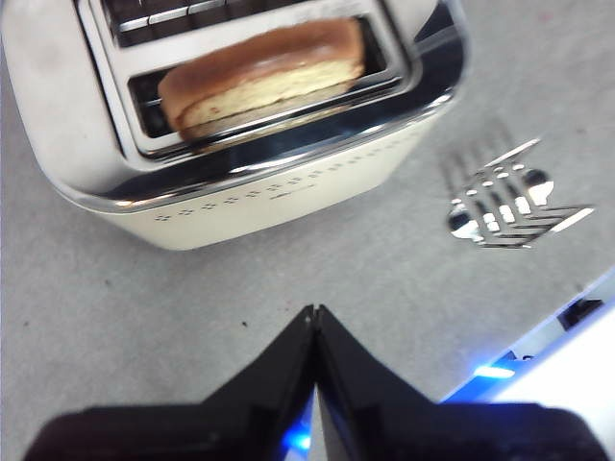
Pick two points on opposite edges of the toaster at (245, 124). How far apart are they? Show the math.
Actual span ≈ 22.1 cm
Edges: (24, 124), (432, 124)
Span in pixels = 432 - 24 = 408 px
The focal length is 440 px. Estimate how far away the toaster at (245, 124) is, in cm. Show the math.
Depth = focal length * actual span / span in pixels = 440 * 22.1 / 408 = 23.8 cm
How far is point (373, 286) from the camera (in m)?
0.402
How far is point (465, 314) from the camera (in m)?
0.405
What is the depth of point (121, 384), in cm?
37.0
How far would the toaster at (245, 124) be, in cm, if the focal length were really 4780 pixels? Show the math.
Depth = focal length * actual span / span in pixels = 4780 * 22.1 / 408 = 258.9 cm
